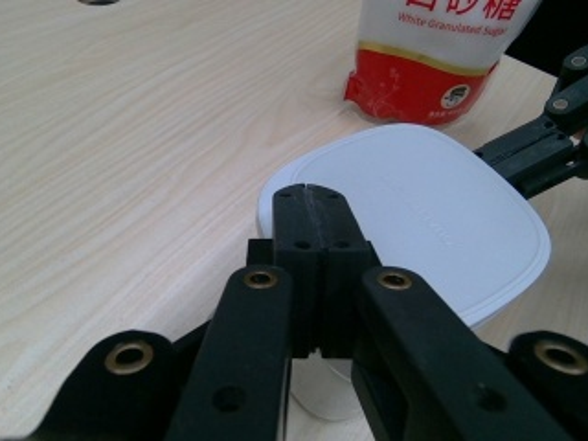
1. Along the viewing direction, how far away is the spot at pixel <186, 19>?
about 39.9 cm
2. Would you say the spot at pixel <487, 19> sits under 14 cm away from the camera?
nope
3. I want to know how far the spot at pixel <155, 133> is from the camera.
about 29.6 cm
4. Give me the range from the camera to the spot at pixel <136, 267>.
about 22.8 cm
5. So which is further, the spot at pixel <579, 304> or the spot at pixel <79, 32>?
the spot at pixel <79, 32>
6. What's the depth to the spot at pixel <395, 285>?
about 7.6 cm
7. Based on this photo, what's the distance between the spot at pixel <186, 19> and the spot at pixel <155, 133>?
about 17.3 cm
